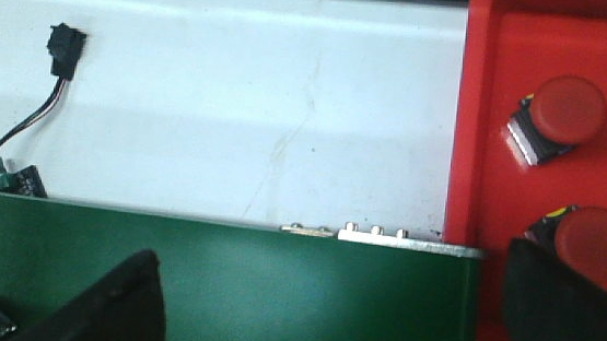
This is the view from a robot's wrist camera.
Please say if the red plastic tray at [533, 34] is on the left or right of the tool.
right
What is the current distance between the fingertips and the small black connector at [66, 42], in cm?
35.4
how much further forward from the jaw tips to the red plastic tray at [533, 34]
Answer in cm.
26.3
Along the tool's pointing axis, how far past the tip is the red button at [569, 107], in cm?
16.7
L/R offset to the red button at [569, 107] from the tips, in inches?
right: 4.8
